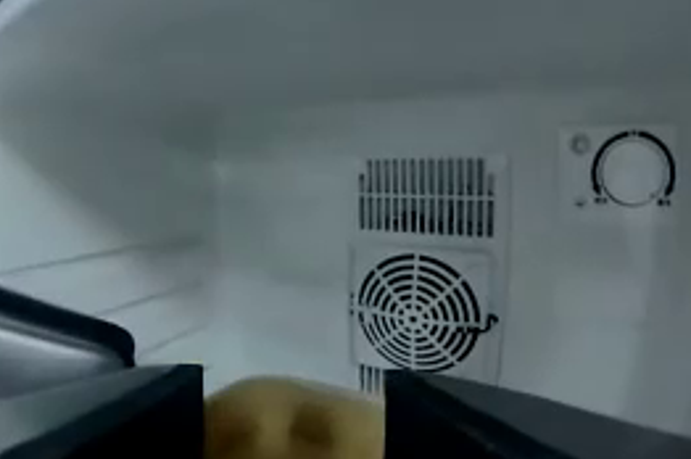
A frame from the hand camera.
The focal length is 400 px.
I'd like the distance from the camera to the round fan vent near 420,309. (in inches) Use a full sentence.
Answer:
Relative to the camera, the round fan vent near 420,309 sits at a depth of 9.3in.
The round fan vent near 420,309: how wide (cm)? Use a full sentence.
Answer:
The width of the round fan vent near 420,309 is 8.2cm.
